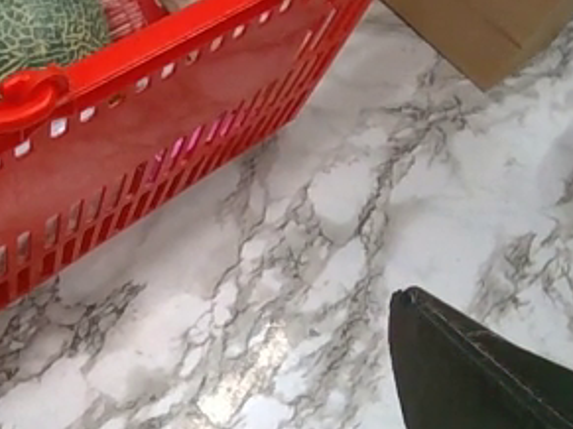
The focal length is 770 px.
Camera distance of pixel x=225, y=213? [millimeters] 556 mm, roughly.
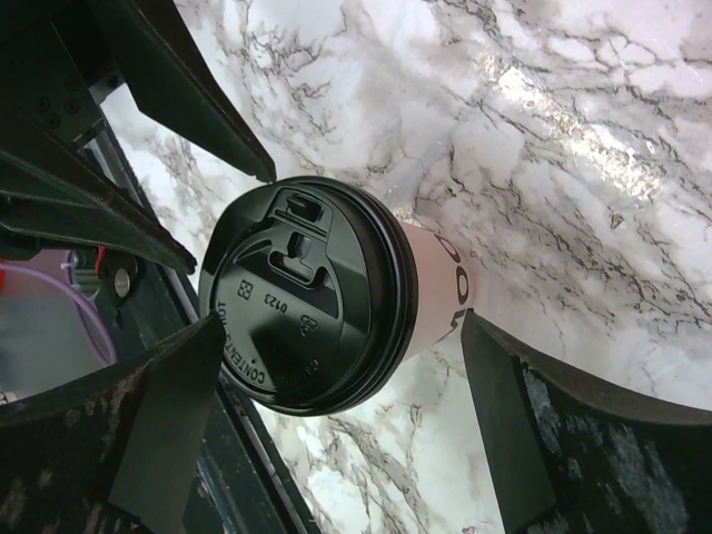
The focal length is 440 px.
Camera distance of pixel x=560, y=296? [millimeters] 214 mm, roughly.
